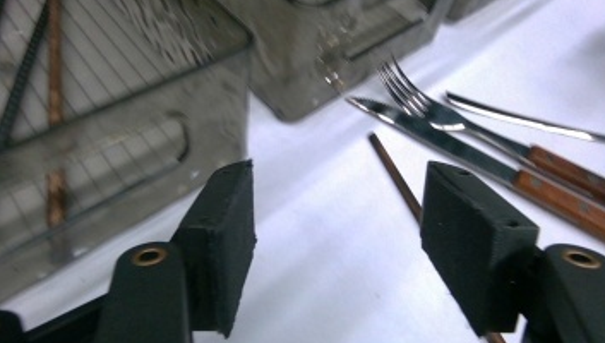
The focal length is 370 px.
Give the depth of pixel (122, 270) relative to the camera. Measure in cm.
approx. 6.5 centimeters
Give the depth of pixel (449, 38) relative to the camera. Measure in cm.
approx. 28.8 centimeters
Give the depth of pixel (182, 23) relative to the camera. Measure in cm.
approx. 17.9 centimeters
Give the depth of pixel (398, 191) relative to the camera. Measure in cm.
approx. 20.5 centimeters
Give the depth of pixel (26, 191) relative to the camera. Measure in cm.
approx. 17.3 centimeters
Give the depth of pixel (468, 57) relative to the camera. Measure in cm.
approx. 27.8 centimeters
